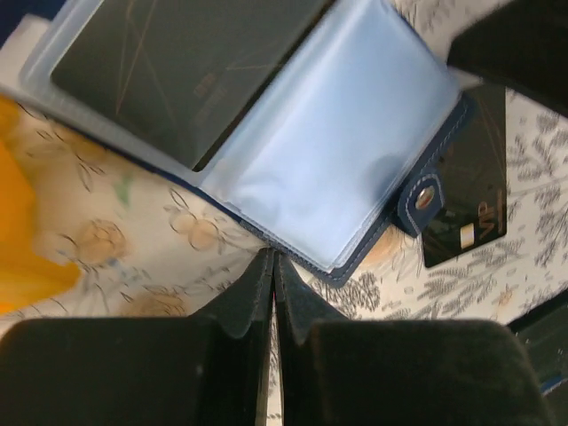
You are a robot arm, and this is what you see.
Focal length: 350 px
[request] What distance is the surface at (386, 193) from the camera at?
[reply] It's roughly 149 millimetres from the lens.
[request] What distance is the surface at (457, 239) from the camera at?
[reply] It's roughly 182 millimetres from the lens.
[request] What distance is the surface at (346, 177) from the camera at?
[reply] It's roughly 140 millimetres from the lens.
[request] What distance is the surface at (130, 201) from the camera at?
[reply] It's roughly 130 millimetres from the lens.
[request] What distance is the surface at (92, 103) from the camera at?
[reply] It's roughly 104 millimetres from the lens.
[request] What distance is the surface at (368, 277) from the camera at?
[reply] It's roughly 172 millimetres from the lens.
